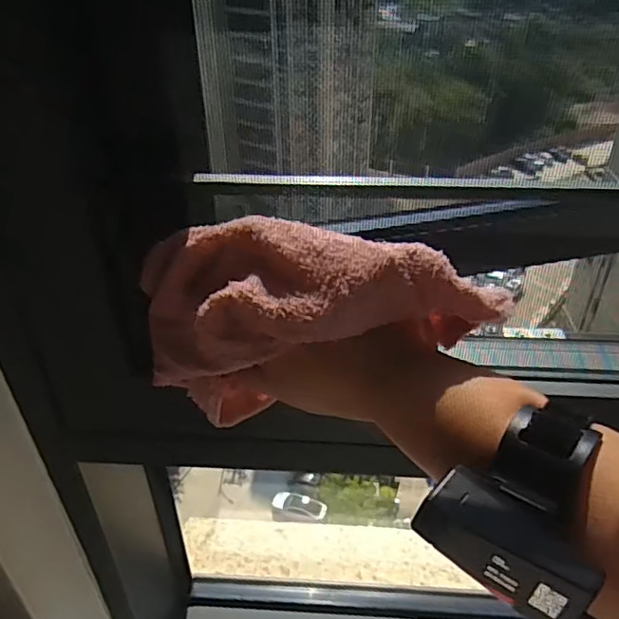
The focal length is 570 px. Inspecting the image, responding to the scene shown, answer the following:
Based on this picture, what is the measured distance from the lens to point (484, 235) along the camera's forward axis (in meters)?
0.507

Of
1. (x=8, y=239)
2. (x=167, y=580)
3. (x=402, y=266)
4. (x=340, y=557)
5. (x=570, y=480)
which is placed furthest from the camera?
(x=340, y=557)

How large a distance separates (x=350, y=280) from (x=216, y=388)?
115 mm

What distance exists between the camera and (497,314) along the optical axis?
11.66 inches

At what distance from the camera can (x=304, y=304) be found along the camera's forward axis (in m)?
0.301

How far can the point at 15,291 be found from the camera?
375 mm

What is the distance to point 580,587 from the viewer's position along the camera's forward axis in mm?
218

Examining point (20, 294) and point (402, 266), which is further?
point (20, 294)

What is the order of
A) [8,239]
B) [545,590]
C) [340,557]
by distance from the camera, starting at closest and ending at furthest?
[545,590] < [8,239] < [340,557]

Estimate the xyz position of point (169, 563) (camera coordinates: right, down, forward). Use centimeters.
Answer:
(-14.9, 27.0, 61.1)

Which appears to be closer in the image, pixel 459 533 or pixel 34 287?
pixel 459 533

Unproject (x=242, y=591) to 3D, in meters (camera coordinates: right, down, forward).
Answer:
(-0.084, 0.356, 0.724)

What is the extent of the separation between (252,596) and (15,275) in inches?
20.58

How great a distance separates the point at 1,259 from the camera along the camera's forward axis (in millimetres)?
363

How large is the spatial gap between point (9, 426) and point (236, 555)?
19.50 inches

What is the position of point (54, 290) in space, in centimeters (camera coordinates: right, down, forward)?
(-17.4, -1.3, 39.3)

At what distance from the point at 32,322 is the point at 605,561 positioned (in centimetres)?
35.5

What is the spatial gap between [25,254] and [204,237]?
0.137 m

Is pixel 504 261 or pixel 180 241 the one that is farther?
pixel 504 261

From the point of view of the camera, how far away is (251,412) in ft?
1.231

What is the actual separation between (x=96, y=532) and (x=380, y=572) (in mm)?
439

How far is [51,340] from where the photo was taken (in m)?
0.399

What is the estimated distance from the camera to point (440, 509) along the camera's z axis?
236mm
